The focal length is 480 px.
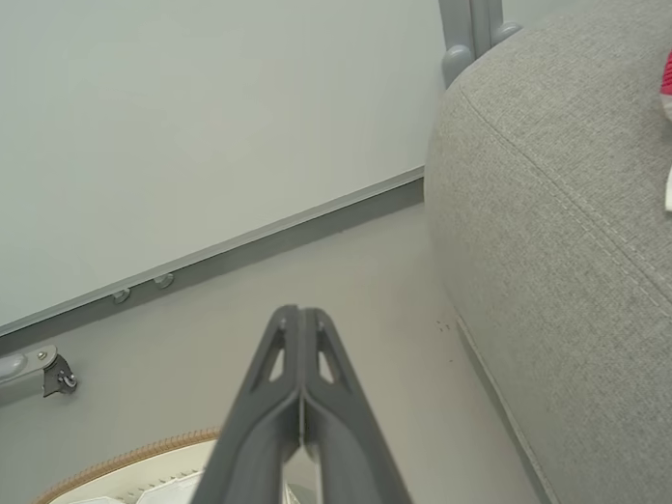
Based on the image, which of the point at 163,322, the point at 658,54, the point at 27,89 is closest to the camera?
the point at 658,54

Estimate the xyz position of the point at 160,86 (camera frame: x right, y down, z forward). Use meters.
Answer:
(-0.231, -0.218, 0.640)

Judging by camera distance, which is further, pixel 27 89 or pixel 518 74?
pixel 27 89

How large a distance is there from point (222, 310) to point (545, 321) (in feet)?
2.03

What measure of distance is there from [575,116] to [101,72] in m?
0.56

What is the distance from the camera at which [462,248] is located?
378mm

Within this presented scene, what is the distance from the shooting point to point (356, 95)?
69.4 cm

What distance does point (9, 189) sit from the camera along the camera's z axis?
68.2 cm

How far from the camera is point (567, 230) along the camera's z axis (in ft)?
0.86

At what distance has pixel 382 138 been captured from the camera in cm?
74.1

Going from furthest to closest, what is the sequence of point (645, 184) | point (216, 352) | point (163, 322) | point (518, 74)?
point (163, 322), point (216, 352), point (518, 74), point (645, 184)

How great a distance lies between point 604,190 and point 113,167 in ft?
2.10

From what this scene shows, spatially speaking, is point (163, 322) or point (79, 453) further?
point (163, 322)

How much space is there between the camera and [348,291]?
0.74 metres

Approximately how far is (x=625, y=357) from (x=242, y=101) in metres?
0.58

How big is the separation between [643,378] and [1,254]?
87.1 centimetres

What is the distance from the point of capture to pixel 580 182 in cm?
26.6

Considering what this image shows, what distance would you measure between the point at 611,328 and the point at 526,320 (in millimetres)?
65

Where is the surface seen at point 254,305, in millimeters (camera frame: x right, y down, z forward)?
(-136, 87, 786)

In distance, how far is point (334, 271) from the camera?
0.79 meters

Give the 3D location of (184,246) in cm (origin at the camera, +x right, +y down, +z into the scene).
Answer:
(-25.5, -1.1, 79.6)

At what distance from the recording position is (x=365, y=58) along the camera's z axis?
668mm

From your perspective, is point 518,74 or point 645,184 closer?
point 645,184
